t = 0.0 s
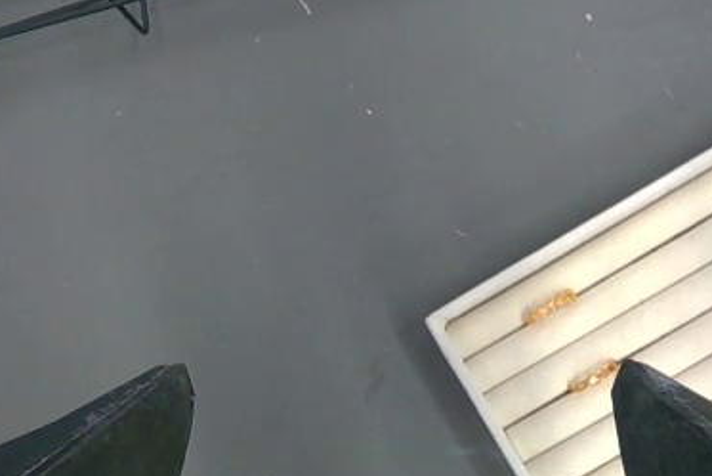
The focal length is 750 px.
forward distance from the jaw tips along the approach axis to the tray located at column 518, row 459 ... 2.0 inches.
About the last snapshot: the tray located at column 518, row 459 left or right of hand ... Right.
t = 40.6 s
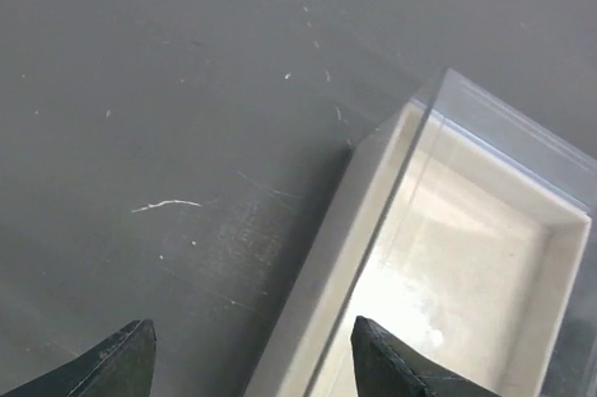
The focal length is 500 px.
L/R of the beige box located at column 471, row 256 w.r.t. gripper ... Right.
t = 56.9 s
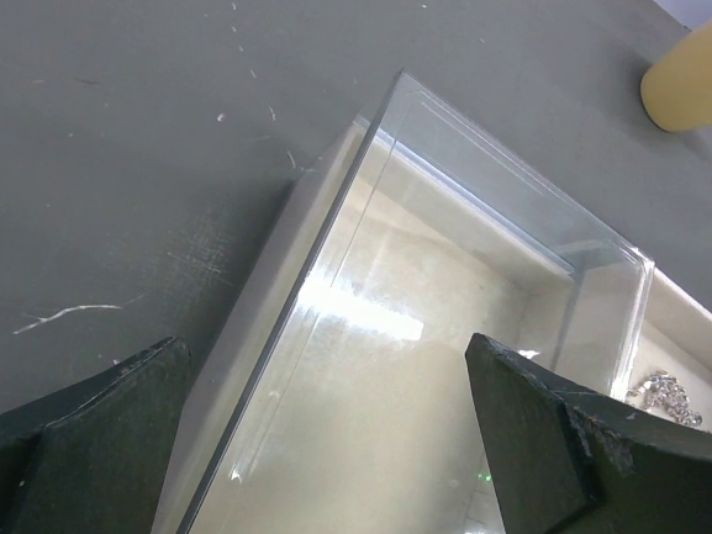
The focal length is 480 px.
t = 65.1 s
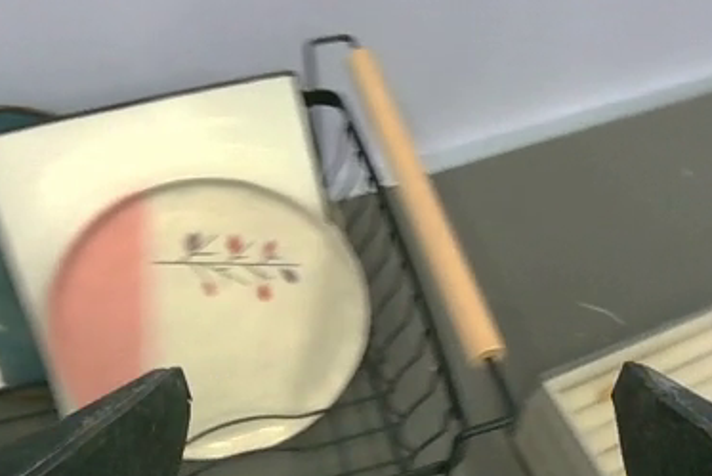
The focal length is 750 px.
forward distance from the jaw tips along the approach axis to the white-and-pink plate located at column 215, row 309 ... 9.2 inches.
